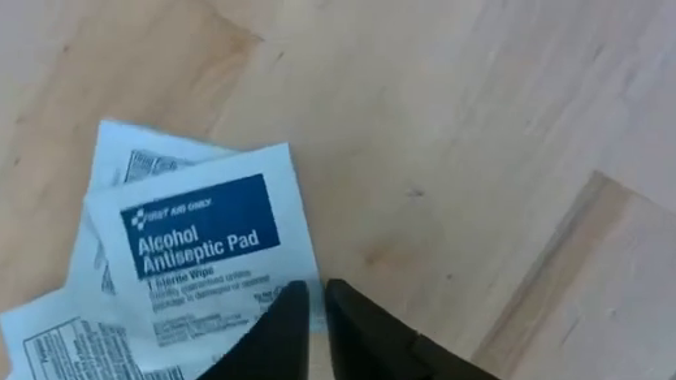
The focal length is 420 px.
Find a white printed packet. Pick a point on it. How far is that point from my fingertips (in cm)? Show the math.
Where the fingertips would meet: pixel (328, 307), depth ≈ 10.9 cm
White printed packet: pixel (203, 232), depth ≈ 10.1 cm
Ahead = object depth − fingertip depth = 10.1 − 10.9 = -0.8 cm
Right of the fingertips ≈ -3.0 cm
Down from the fingertips ≈ -1.9 cm
Total distance = √(ahead² + right² + down²) = √((-0.8)² + (-3.0)² + (-1.9)²) = 3.6 cm
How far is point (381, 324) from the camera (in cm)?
7.9
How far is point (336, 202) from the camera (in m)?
0.100
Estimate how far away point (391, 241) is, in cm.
10.0
